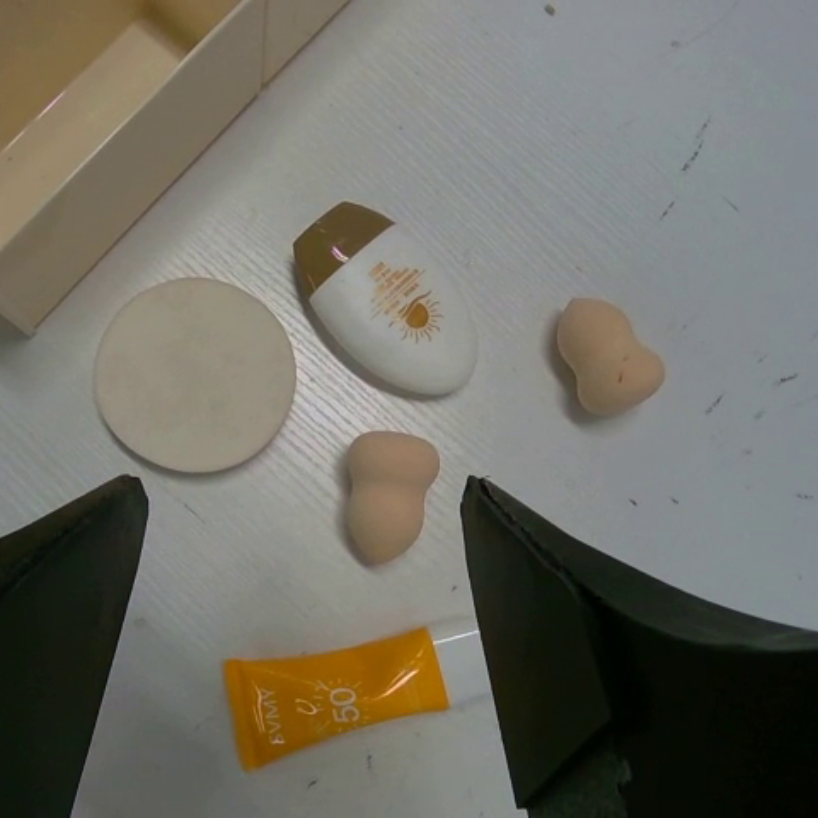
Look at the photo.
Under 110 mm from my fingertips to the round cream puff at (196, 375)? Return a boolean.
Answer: False
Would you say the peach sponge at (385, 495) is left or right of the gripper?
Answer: Right
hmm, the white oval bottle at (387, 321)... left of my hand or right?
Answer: Right
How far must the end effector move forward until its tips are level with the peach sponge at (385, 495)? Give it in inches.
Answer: Roughly 2.7 in
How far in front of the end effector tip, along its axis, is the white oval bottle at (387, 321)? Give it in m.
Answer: Roughly 0.139 m
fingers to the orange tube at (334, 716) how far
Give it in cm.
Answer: Roughly 15.5 cm
